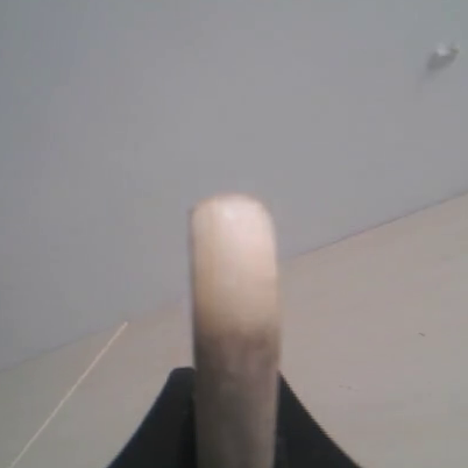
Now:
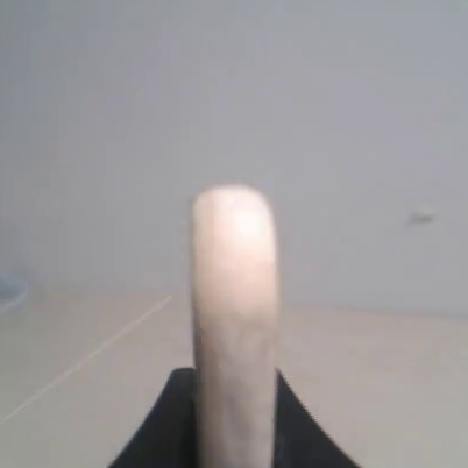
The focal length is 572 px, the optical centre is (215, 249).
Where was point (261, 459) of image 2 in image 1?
moved
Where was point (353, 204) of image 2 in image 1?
[324, 102]
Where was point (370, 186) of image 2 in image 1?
[342, 67]
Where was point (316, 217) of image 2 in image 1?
[279, 143]
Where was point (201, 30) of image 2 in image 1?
out of view
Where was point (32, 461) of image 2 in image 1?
out of view
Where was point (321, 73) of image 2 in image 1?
out of view
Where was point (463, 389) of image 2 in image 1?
out of view
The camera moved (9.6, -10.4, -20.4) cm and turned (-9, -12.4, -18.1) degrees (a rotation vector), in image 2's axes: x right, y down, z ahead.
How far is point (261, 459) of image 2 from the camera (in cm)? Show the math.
In image 1: it moved, so can't triangulate
Depth by eye ≈ 8.0 cm
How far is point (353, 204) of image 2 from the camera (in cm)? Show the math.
In image 1: (324, 102)
Lens distortion: small
With the camera's turn undone = (324, 102) rotated by (9, 12.4, 18.1) degrees = (530, 55)
Shift in x = 530 - 353 = 177 px
Pixels from centre = 530 - 215 = 315 px
Depth = (focal length * move right - pixels from centre * move ahead) / shift = (572 * 9.6 - 315 * (-20.4)) / 177 = (5491.2 - (-6426)) / 177 = 11917.2 / 177 = 67.3 cm
